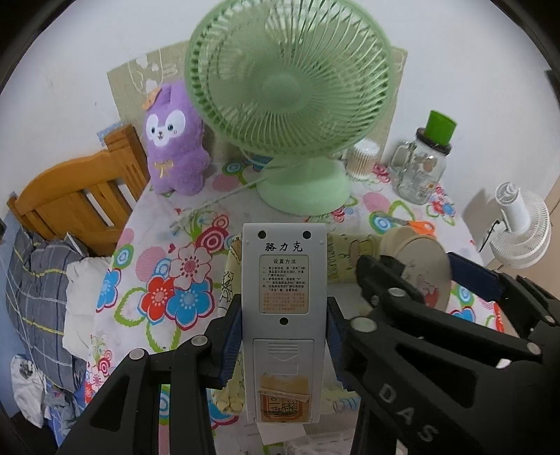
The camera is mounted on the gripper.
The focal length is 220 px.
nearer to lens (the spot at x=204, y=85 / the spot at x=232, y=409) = spot at x=232, y=409
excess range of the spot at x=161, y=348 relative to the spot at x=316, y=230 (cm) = 11.7
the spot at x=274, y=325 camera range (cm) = 10.2
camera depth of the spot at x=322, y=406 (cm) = 11.7
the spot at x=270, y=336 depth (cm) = 10.1
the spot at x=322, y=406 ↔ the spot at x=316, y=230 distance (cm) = 12.1
